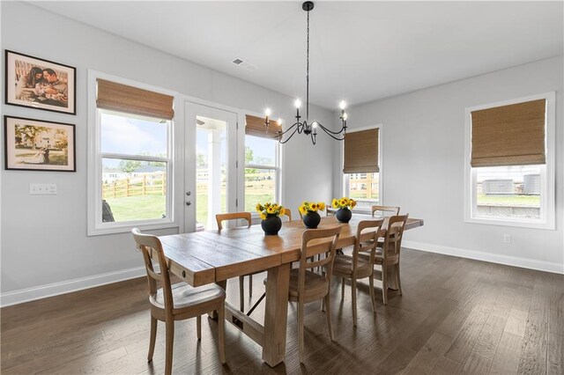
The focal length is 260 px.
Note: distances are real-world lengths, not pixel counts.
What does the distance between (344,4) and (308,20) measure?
41cm

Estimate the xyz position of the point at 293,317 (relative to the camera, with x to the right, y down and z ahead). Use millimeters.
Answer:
(101, 1194, 2354)

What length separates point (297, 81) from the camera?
4.41m

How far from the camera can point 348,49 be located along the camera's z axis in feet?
11.1

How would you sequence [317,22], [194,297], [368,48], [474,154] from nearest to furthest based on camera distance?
1. [194,297]
2. [317,22]
3. [368,48]
4. [474,154]

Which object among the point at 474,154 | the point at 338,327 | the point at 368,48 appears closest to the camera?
the point at 338,327

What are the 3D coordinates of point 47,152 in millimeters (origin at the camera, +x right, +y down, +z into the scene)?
(-2442, -362, 2664)

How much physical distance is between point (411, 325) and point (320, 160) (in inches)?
159

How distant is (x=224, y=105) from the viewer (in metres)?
4.11

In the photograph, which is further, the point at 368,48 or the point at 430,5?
the point at 368,48

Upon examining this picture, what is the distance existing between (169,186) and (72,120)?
1.28m

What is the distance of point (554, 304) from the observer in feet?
8.54

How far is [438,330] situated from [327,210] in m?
2.36

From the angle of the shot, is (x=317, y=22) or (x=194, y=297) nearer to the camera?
(x=194, y=297)

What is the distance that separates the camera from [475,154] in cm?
418

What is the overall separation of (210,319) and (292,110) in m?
4.08

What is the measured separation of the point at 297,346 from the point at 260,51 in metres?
3.40

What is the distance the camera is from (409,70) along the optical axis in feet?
13.1

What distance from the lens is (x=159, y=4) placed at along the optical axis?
2.56 metres

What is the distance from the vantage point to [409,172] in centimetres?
495

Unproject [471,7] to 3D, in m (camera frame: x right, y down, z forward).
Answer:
(1.89, -1.80, 2.56)

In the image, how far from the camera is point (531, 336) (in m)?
2.04

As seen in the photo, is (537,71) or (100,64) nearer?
(100,64)
